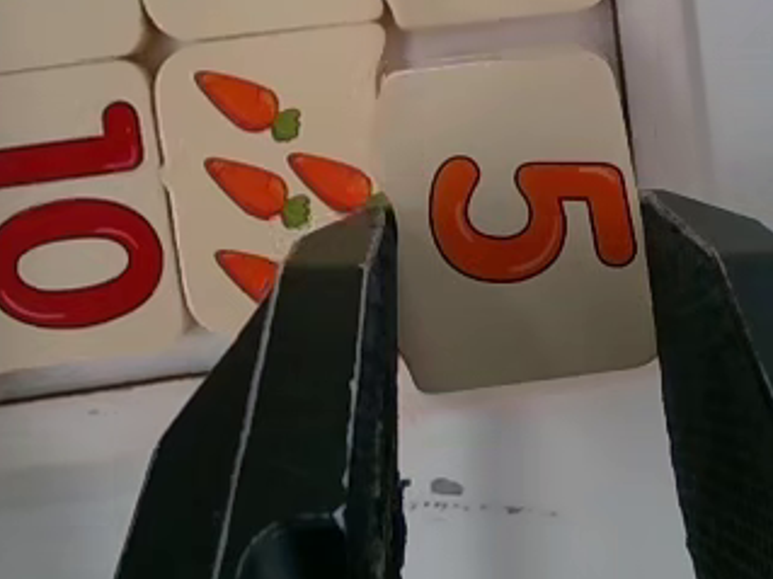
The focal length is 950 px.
With the gripper opened to 10 mm, will the number tile @ (507,175) fit between the fingers? Reply YES or NO. NO
Along the viewing direction, how far away is the number tile @ (507,175) (millimeters)? Reply in plain English. The image puts the number tile @ (507,175) at a depth of 100 mm.
